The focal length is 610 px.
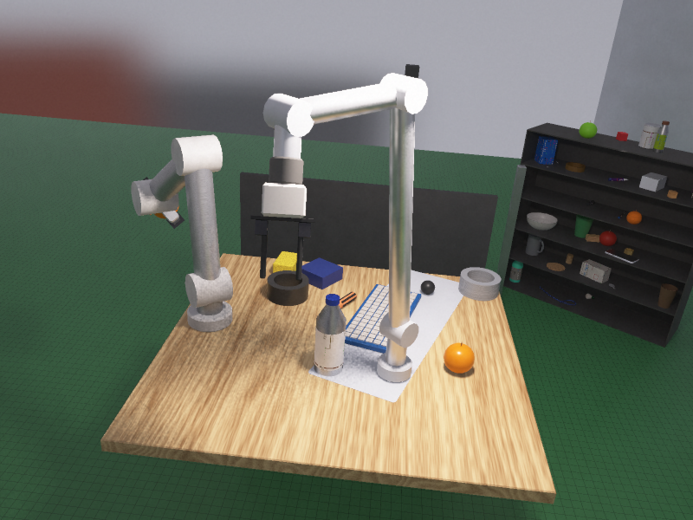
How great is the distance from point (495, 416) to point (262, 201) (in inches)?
25.94

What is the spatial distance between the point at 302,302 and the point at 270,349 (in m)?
0.23

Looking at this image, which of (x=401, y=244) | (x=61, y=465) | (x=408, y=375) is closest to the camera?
(x=401, y=244)

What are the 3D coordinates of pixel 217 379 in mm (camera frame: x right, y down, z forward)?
(-273, 253, 1295)

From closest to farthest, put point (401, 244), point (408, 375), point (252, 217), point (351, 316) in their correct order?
point (252, 217) → point (401, 244) → point (408, 375) → point (351, 316)

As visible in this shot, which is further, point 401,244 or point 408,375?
point 408,375

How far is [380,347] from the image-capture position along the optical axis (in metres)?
1.42

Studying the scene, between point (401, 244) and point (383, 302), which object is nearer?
point (401, 244)

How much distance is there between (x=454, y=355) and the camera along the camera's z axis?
1.34 metres

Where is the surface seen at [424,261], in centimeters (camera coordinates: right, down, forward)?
(26.7, 0.4, 208.0)

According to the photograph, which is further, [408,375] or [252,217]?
[408,375]

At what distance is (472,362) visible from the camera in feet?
4.42

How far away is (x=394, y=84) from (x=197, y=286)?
0.67m

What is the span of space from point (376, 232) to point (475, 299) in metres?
0.49

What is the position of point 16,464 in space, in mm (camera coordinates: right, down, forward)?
(-1102, 683, 2036)

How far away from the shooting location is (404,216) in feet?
3.75

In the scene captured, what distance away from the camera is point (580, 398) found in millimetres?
2560

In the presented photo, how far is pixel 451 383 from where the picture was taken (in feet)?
4.38

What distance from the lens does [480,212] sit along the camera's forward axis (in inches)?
78.25

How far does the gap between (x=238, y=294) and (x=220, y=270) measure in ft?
0.65

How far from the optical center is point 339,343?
4.259 feet

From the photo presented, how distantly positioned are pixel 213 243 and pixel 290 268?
351 mm

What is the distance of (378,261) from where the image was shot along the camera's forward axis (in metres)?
2.10
